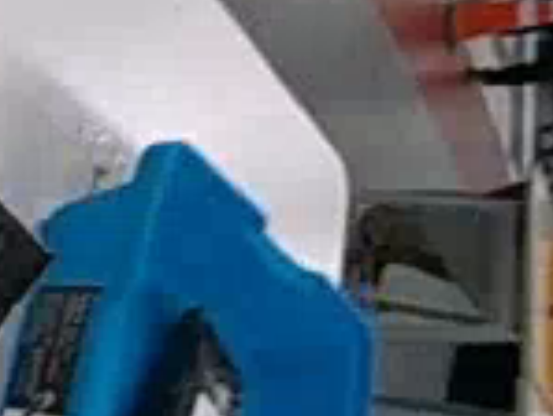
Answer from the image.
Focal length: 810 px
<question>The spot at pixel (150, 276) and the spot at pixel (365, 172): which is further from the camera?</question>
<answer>the spot at pixel (365, 172)</answer>
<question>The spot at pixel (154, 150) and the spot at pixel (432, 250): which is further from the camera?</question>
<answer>the spot at pixel (432, 250)</answer>
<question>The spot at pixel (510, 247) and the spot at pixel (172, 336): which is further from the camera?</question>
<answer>the spot at pixel (510, 247)</answer>
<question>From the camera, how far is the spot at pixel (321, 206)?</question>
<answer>0.748 m</answer>
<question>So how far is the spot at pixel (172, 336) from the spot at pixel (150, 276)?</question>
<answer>0.036 m</answer>
